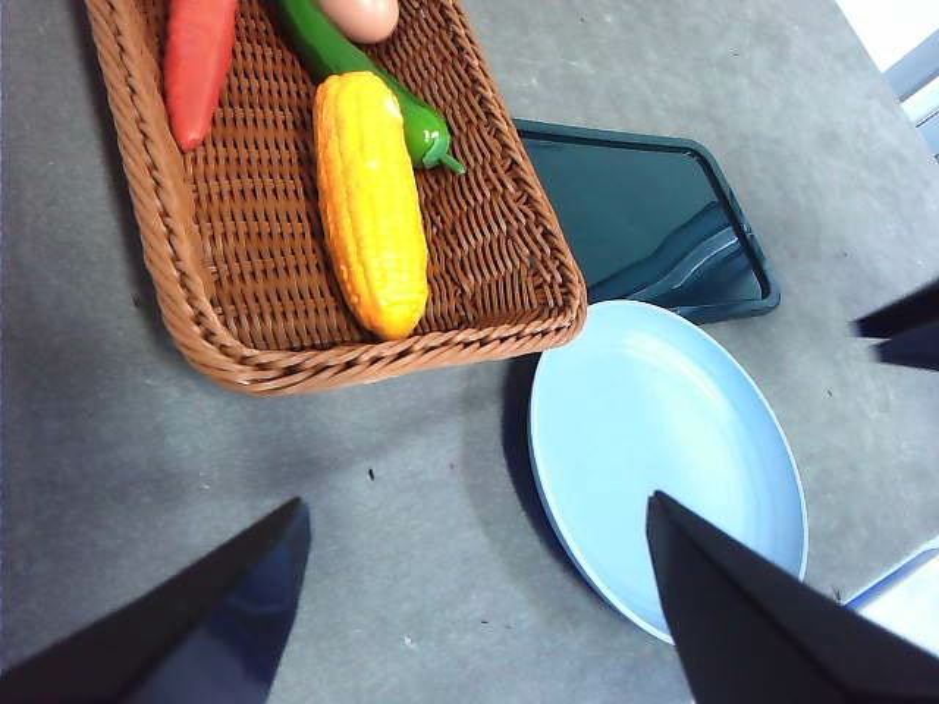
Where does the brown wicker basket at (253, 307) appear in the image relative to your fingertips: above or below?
Above
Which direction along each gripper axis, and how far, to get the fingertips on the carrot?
13.2 centimeters to the left, 10.0 centimeters up and 24.0 centimeters forward
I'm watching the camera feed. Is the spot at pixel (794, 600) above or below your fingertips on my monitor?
Below
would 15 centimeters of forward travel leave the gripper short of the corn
Yes
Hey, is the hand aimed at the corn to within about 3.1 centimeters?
No
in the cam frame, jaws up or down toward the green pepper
Up
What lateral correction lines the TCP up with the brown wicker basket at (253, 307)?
10.4 centimeters to the left
